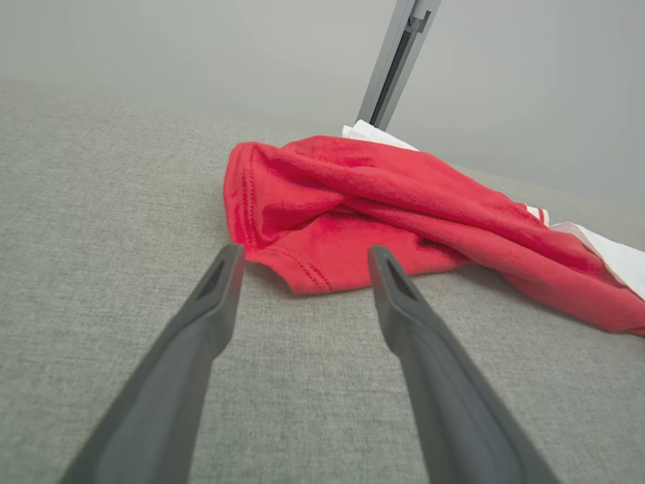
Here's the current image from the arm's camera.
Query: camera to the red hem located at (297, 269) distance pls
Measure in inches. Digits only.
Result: 7
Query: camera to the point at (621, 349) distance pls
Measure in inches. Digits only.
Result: 8
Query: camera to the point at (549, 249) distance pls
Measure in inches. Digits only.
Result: 9
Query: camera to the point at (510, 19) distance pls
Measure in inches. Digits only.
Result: 22
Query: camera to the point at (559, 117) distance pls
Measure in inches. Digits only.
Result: 28
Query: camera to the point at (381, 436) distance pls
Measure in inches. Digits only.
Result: 5
